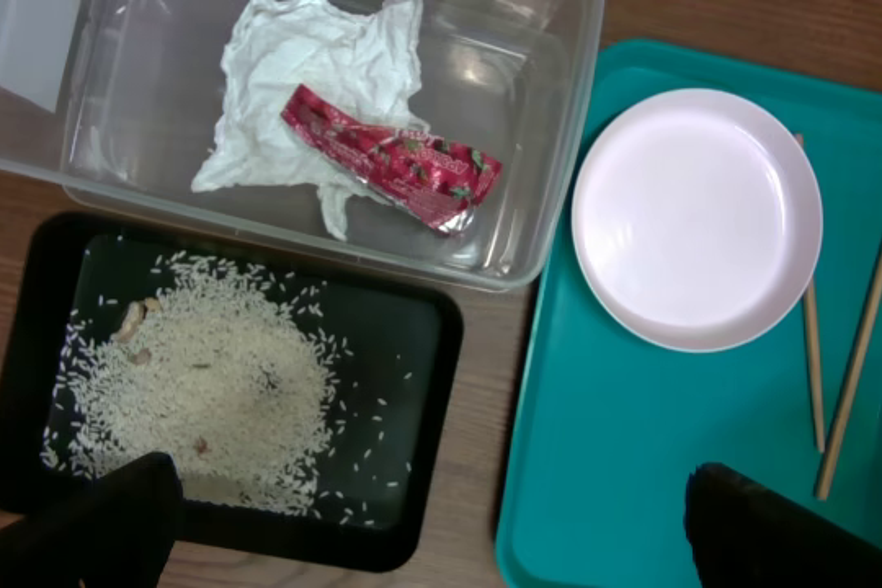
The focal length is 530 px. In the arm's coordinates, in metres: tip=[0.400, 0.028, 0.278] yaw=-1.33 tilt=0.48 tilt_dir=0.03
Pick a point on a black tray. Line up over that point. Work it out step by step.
Black tray: at (399, 320)
Spot straight below the gripper: (392, 348)
Error right in the picture ≈ 0.005 m
Error up in the picture ≈ 0.019 m
Picture right, in the arm's axes = (cos(yaw), sin(yaw)) = (cos(-1.33), sin(-1.33)) = (0.238, -0.971)
Picture up, in the arm's axes = (-sin(yaw), cos(yaw)) = (0.971, 0.238)
Move = error right · picture right + error up · picture up = 0.005 · (0.238, -0.971) + 0.019 · (0.971, 0.238) = (0.020, 0.000) m
Target = tip + move = (0.400, 0.028) + (0.020, 0.000) = (0.420, 0.028) m
Distance to move = √(0.020² + 0.000²) = 0.02000 m
Lined up before the move (within 0.02 m)? 0.02000 ≥ 0.02, so no
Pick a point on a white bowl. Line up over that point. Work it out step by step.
White bowl: at (698, 204)
Spot straight below the gripper: (392, 348)
Error right in the picture ≈ 0.224 m
Error up in the picture ≈ 0.107 m
Picture right, in the arm's axes = (cos(yaw), sin(yaw)) = (cos(-1.33), sin(-1.33)) = (0.238, -0.971)
Picture up, in the arm's axes = (-sin(yaw), cos(yaw)) = (0.971, 0.238)
Move = error right · picture right + error up · picture up = 0.224 · (0.238, -0.971) + 0.107 · (0.971, 0.238) = (0.157, -0.192) m
Target = tip + move = (0.400, 0.028) + (0.157, -0.192) = (0.557, -0.164) m
Distance to move = √(0.157² + (-0.192)²) = 0.248 m
Lined up before the move (within 0.02 m)? 0.248 ≥ 0.02, so no
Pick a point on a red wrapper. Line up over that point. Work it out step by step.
Red wrapper: at (436, 177)
Spot straight below the gripper: (392, 348)
Error right in the picture ≈ 0.025 m
Error up in the picture ≈ 0.112 m
Picture right, in the arm's axes = (cos(yaw), sin(yaw)) = (cos(-1.33), sin(-1.33)) = (0.238, -0.971)
Picture up, in the arm's axes = (-sin(yaw), cos(yaw)) = (0.971, 0.238)
Move = error right · picture right + error up · picture up = 0.025 · (0.238, -0.971) + 0.112 · (0.971, 0.238) = (0.115, 0.002) m
Target = tip + move = (0.400, 0.028) + (0.115, 0.002) = (0.515, 0.030) m
Distance to move = √(0.115² + 0.002²) = 0.115 m
Lined up before the move (within 0.02 m)? 0.115 ≥ 0.02, so no
